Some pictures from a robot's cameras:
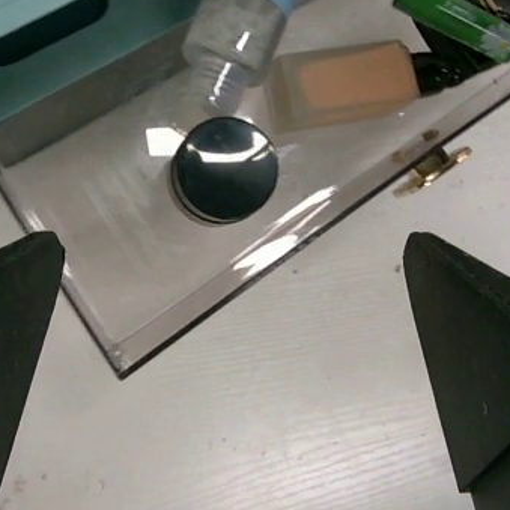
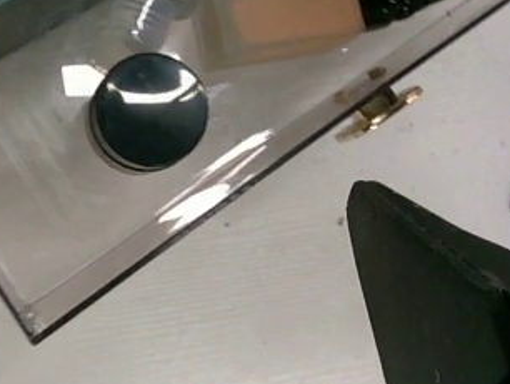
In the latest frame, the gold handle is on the right.
